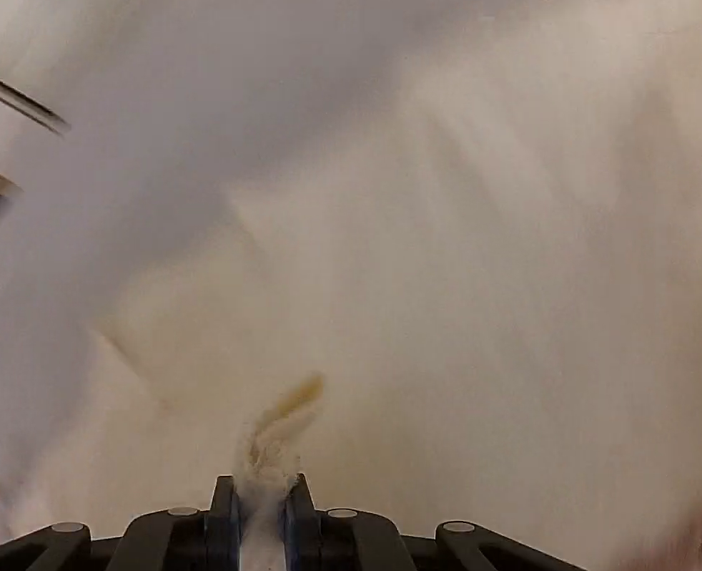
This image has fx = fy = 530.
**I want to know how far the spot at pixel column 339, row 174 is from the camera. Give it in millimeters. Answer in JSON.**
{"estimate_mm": 242}

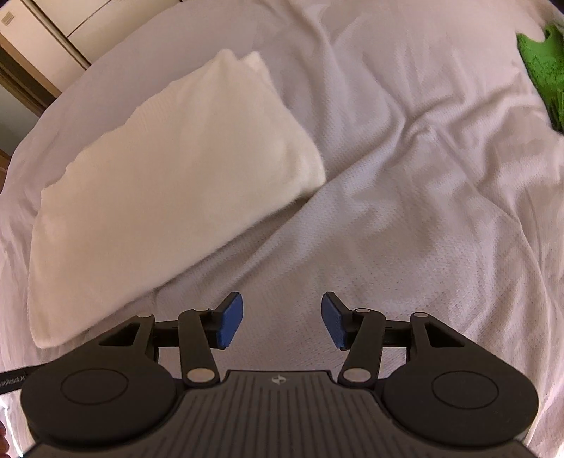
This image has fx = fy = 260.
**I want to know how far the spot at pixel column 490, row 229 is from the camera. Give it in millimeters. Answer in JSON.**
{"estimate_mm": 181}

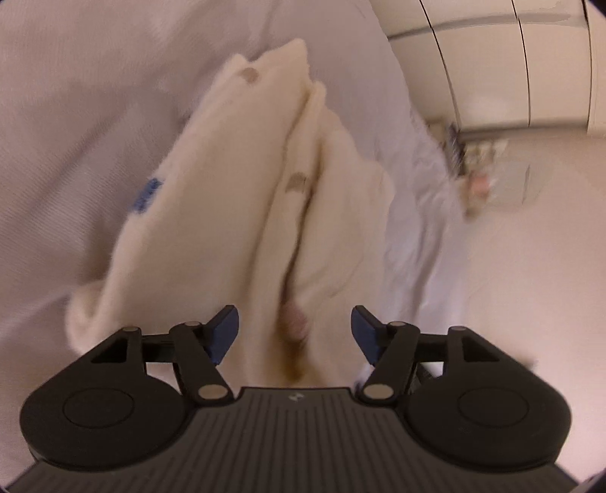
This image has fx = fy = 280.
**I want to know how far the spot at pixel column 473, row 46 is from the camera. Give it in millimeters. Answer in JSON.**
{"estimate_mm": 1224}

